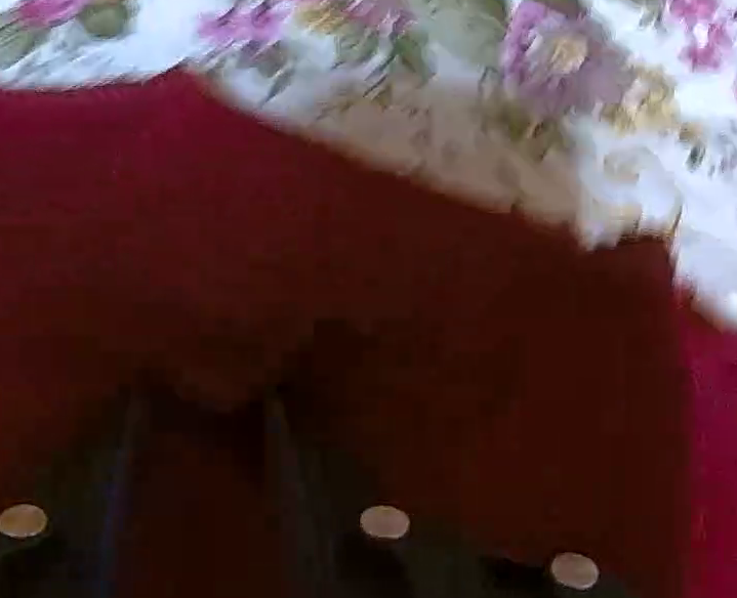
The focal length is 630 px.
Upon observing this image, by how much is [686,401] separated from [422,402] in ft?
0.188

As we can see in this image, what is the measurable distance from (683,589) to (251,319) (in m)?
0.102

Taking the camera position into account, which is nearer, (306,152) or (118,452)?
(118,452)

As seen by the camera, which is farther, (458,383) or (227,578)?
(458,383)

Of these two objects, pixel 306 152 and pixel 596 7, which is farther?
pixel 596 7

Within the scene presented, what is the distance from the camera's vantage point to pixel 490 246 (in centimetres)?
13.4

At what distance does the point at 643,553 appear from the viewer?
10.3 cm

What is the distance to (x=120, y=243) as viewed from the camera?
128mm

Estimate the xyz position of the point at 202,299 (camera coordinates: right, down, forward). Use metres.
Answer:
(-0.033, 0.000, 0.123)

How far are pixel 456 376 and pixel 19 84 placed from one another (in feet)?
0.469

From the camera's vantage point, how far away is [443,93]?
0.510 ft

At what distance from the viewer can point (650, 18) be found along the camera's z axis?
6.98 inches

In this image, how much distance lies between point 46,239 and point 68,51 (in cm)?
7.0

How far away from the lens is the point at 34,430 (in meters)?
0.106

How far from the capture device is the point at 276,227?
0.133 m

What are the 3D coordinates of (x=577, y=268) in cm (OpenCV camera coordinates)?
(4.6, -0.6, 13.3)

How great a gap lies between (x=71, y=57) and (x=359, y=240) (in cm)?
10.4

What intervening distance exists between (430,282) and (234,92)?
0.072m

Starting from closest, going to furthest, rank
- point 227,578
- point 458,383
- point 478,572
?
point 478,572 → point 227,578 → point 458,383

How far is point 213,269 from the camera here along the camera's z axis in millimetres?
126

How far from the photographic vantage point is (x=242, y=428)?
111mm

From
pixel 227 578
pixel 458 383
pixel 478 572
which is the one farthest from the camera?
pixel 458 383

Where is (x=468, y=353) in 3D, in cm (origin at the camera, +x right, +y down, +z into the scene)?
(2.0, 1.1, 12.2)
